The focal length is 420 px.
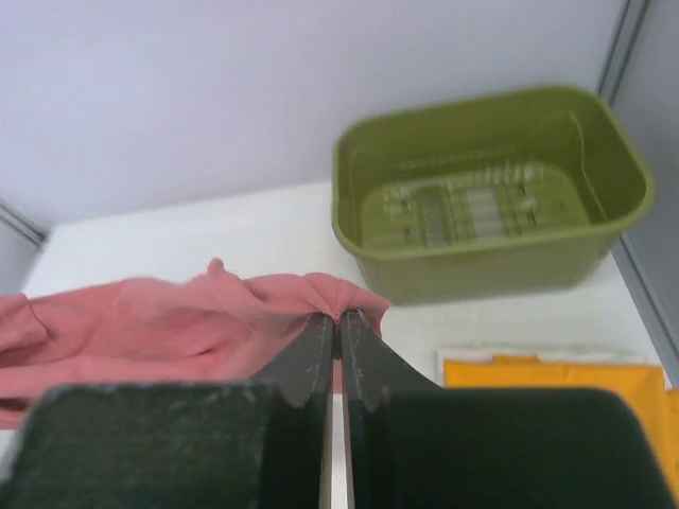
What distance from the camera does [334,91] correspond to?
2.239 feet

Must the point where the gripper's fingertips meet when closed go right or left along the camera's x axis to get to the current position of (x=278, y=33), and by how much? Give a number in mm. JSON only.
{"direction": "left", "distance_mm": 90}

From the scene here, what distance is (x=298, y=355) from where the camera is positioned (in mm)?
93

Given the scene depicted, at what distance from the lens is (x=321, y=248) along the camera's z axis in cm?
73.7

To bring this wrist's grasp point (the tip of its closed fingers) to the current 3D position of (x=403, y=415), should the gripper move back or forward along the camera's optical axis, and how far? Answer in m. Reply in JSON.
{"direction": "back", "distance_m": 0.117}

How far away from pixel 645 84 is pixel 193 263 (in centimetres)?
78.4

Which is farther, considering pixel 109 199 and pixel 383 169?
pixel 109 199

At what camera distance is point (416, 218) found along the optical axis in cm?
71.6

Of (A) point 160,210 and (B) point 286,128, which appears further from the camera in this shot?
(A) point 160,210

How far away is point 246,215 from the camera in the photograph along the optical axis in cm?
83.1

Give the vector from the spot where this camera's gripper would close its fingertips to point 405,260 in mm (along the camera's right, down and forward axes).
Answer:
(78, -17, 340)

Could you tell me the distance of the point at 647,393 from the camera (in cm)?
39.9

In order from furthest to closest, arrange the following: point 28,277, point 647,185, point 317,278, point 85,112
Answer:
1. point 28,277
2. point 85,112
3. point 647,185
4. point 317,278

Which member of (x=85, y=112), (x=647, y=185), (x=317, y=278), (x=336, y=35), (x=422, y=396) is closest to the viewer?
(x=422, y=396)

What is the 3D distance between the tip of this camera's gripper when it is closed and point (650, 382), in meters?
0.41

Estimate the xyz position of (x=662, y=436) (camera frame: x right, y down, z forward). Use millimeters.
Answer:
(299, 164, 381)

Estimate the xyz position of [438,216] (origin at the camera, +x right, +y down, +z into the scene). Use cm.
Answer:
(16.8, -7.5, 71.2)

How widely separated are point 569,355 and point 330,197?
0.48 m

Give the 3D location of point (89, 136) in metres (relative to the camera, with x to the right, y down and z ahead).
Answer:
(-0.467, -0.230, 0.762)

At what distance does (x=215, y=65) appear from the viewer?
64.5 centimetres

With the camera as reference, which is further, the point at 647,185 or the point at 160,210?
the point at 160,210

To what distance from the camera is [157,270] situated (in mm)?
799

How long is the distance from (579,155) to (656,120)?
0.340ft

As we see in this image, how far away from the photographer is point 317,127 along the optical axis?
2.424 feet

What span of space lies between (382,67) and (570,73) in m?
0.30

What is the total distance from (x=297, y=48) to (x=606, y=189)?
49.1 centimetres

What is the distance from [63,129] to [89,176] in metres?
0.12
